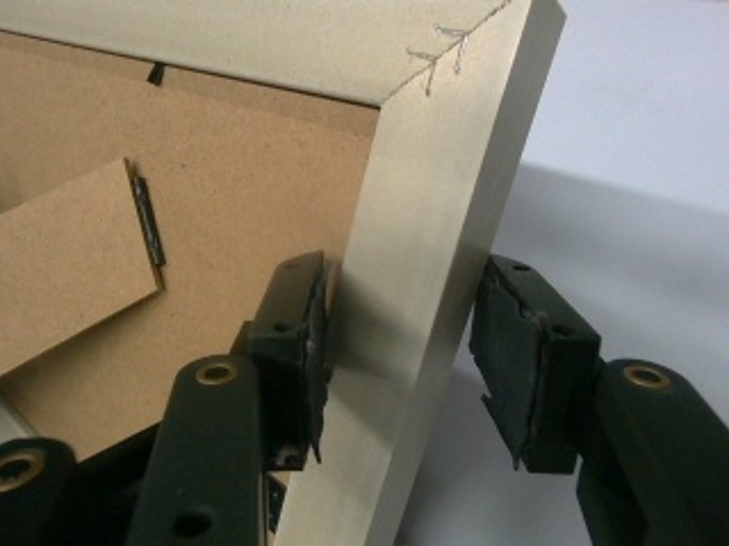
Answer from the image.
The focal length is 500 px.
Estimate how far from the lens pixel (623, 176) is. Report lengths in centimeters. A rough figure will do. The camera is 20 centimeters from pixel (623, 176).
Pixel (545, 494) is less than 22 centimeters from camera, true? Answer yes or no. Yes
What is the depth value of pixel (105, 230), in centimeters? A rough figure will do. About 17 centimeters from the camera.
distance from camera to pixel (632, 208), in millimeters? About 190 millimeters from the camera.
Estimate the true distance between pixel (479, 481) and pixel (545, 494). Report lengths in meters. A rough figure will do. Around 0.02 meters.
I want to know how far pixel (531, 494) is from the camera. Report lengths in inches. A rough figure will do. It's roughly 7 inches from the lens.
